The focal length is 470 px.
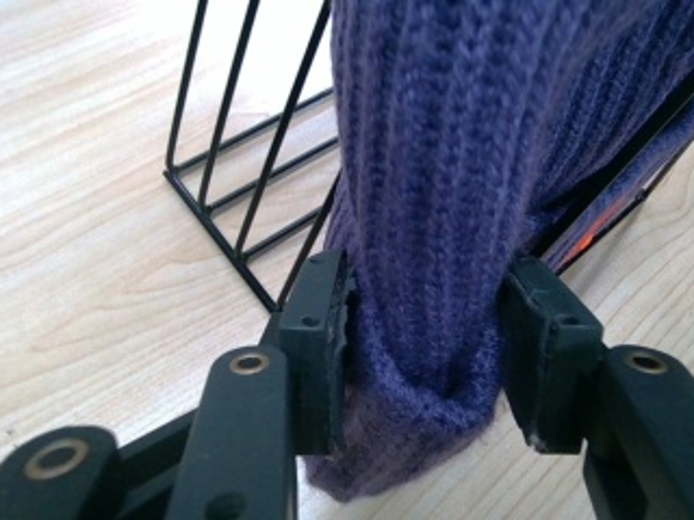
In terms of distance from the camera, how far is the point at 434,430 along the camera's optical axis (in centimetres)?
7.0

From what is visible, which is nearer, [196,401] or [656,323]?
[196,401]

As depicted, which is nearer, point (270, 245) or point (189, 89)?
point (270, 245)

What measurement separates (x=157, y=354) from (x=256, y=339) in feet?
0.130

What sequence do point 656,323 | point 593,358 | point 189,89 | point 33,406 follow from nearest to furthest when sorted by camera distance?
point 593,358
point 33,406
point 656,323
point 189,89

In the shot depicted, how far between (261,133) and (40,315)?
0.434 feet

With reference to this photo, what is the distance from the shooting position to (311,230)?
0.707ft

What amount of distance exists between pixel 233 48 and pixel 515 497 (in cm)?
27.7

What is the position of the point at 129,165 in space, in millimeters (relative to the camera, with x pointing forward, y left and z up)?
(238, 108, 47)

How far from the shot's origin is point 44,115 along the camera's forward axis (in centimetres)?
25.2

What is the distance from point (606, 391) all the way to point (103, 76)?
296mm

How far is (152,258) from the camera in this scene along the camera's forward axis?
0.213 m

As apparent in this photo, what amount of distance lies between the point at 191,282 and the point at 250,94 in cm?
11.9

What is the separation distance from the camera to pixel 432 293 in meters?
0.068

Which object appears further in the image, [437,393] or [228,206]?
[228,206]

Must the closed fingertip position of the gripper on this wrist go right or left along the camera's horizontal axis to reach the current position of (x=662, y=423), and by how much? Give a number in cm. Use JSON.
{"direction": "right", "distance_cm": 1.6}

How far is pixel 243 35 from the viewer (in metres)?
0.187

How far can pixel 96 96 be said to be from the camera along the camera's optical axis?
26.1 cm

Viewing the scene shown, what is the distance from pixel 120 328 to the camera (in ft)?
0.646

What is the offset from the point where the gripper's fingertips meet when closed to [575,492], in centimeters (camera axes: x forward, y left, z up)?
(5.9, -7.0, -8.1)

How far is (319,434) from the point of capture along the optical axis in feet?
0.226

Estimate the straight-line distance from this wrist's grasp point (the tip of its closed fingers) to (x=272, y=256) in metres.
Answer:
0.116

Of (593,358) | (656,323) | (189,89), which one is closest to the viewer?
(593,358)

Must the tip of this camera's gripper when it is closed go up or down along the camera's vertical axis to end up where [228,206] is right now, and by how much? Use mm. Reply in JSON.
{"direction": "up", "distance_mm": 32}

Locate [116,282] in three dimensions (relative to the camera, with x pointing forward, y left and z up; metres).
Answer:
(0.207, 0.099, -0.010)

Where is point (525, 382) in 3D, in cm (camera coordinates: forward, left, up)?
(6.9, -2.7, -1.8)
